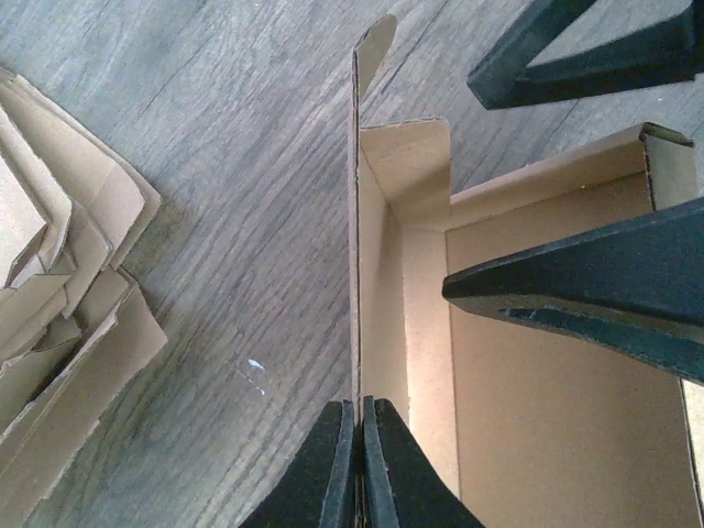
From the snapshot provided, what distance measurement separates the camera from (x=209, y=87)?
0.991 feet

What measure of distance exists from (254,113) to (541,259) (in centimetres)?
25.5

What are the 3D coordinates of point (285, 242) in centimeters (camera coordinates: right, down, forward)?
(-4.5, -1.6, 27.5)

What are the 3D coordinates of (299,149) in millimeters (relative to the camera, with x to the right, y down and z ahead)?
(-37, -78, 282)

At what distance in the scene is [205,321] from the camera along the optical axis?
0.916 feet

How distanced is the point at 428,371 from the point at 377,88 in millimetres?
179

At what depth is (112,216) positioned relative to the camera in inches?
11.05

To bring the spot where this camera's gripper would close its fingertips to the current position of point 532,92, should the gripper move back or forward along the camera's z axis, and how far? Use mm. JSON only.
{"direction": "forward", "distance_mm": 43}

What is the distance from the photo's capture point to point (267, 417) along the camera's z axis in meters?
0.263

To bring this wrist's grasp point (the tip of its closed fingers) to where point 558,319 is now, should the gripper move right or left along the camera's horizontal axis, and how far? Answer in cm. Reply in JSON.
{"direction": "right", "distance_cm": 4.9}

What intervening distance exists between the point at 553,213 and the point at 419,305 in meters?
0.092

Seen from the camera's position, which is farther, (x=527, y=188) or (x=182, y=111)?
(x=182, y=111)

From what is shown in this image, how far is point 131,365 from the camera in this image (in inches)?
9.98

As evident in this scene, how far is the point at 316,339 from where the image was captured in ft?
0.864

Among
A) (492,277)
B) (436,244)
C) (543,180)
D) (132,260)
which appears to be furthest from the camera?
(132,260)

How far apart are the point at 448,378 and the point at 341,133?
6.49 inches

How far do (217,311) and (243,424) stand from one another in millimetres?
72

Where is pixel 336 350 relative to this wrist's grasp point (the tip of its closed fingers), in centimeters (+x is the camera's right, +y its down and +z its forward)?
(-1.3, 1.5, 16.5)

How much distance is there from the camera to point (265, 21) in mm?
300

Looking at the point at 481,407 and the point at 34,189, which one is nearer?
the point at 481,407

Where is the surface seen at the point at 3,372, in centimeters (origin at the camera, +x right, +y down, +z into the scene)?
(-18.4, 5.5, 22.3)

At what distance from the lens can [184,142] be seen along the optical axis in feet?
0.985

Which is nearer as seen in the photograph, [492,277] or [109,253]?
[492,277]

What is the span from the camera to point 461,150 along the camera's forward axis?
26.1 centimetres

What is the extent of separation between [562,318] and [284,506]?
0.080 m

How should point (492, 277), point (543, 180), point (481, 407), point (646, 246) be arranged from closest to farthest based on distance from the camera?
point (646, 246) < point (492, 277) < point (543, 180) < point (481, 407)

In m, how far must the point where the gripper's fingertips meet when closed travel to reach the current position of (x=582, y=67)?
0.123
